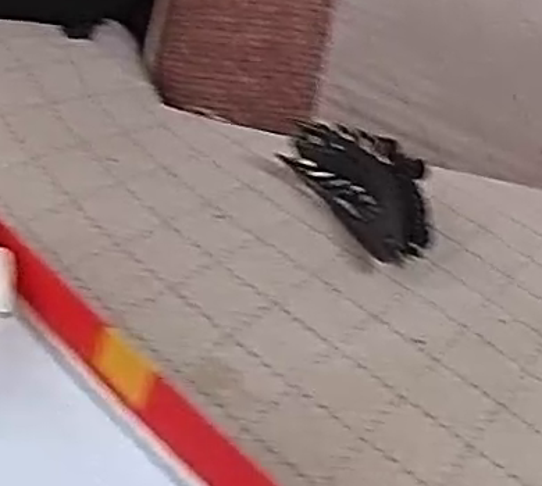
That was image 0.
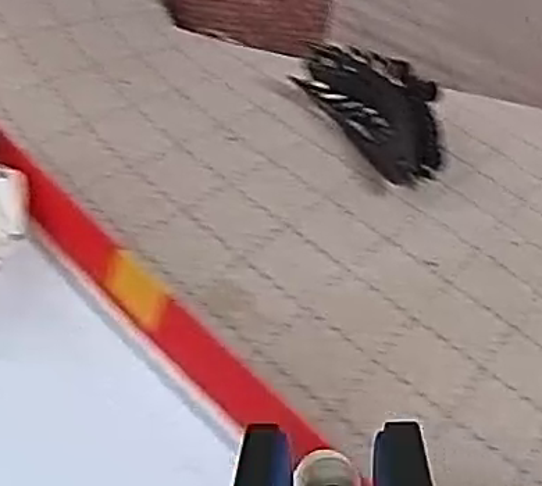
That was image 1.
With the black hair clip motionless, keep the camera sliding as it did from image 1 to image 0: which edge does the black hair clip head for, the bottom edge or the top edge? The bottom edge.
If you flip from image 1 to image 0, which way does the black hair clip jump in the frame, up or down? Down.
